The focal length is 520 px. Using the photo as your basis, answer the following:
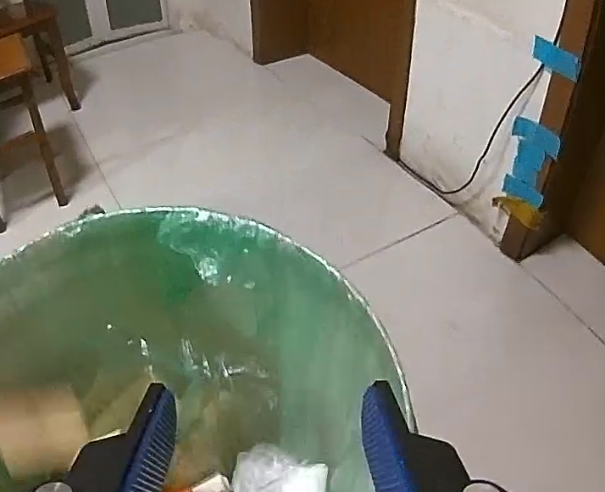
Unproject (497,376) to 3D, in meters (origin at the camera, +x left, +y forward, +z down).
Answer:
(-0.428, 1.054, 0.278)

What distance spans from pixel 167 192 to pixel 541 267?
3.531ft

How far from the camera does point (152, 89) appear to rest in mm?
1993

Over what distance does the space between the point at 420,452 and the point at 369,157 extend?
158.3 cm

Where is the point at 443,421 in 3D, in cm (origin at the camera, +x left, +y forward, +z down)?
(-28.7, 98.2, 34.9)

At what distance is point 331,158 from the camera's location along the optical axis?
1.627 m

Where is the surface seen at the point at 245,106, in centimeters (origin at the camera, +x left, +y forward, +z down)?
(20.7, 187.3, -51.6)

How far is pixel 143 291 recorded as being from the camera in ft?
0.990

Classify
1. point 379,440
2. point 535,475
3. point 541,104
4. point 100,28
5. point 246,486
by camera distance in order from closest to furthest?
point 379,440 < point 246,486 < point 535,475 < point 541,104 < point 100,28

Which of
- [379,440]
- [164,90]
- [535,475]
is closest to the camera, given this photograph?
[379,440]

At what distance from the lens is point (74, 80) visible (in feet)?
6.852

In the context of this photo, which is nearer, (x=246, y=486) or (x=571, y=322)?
(x=246, y=486)

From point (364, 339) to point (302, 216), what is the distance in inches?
46.93

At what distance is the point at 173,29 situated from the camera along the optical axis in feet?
8.184

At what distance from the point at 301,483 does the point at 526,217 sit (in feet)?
3.659

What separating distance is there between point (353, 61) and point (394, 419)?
201.6 cm

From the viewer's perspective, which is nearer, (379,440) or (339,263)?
(379,440)

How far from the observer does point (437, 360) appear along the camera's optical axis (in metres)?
1.087

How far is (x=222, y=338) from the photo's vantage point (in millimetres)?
313

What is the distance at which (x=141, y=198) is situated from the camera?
1.483 metres

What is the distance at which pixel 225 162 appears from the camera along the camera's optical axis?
1.613 metres

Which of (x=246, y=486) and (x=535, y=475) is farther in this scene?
(x=535, y=475)

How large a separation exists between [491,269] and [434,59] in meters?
0.567
